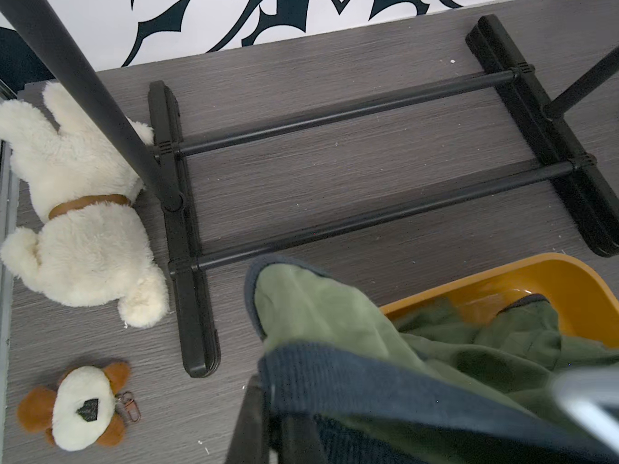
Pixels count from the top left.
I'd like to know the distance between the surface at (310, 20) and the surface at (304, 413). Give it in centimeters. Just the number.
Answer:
59.7
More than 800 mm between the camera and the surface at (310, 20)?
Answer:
Nope
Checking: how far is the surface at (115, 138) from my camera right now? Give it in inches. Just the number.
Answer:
9.0
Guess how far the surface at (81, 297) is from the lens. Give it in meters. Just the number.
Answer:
0.291
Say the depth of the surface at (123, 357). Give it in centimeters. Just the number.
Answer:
34.5
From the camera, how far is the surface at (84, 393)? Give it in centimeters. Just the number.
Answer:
30.2
